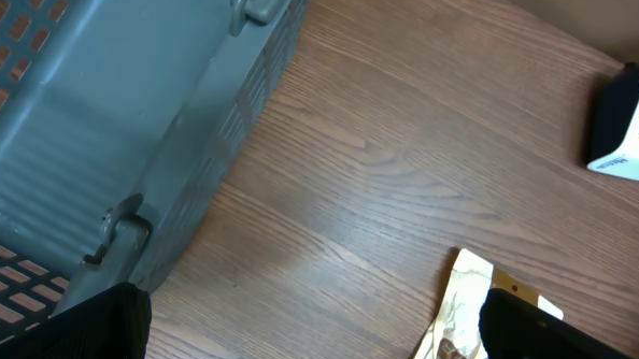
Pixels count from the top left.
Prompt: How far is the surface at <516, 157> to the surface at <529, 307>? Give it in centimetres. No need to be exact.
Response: 41 cm

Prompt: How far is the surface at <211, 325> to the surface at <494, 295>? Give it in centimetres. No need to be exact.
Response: 36 cm

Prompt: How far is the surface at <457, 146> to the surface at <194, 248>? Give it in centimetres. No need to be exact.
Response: 33 cm

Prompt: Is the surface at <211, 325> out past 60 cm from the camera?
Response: No

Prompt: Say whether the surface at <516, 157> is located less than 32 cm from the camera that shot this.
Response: No

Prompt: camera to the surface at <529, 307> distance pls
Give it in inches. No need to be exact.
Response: 3 in

